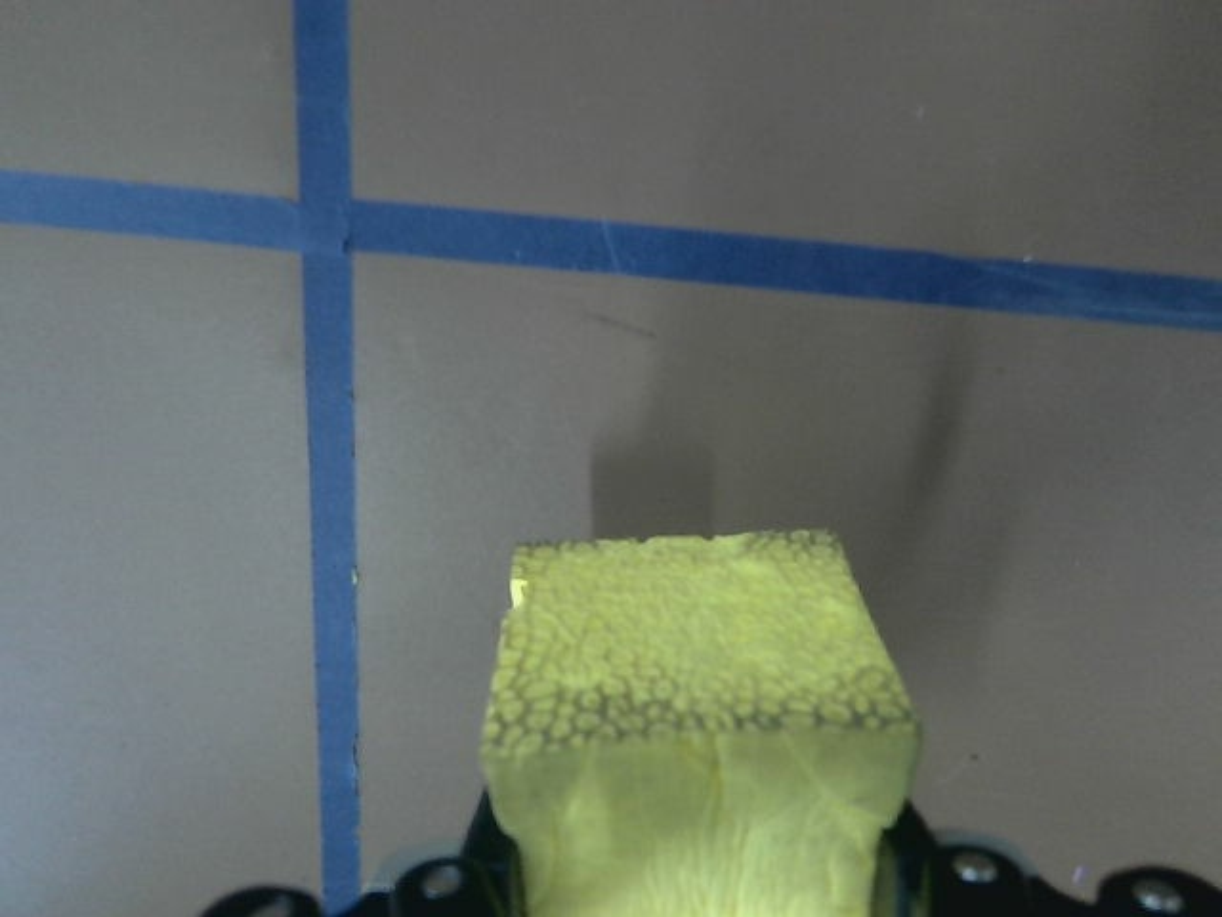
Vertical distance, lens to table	17.2 cm
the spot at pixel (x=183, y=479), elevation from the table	0.0 cm
